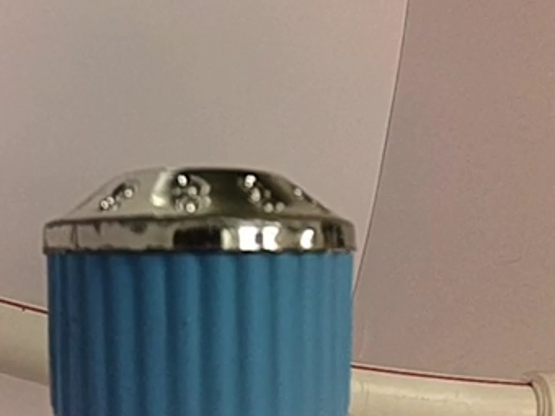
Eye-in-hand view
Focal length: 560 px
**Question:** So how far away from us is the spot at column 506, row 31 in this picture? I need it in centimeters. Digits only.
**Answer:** 71

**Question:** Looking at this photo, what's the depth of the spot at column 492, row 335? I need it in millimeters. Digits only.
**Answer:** 704

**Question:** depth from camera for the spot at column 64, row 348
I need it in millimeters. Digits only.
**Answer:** 58

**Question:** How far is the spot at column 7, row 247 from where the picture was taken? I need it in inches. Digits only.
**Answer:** 20

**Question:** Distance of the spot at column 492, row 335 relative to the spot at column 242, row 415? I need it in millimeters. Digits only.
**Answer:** 729

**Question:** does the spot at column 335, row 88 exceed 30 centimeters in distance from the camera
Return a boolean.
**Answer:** true

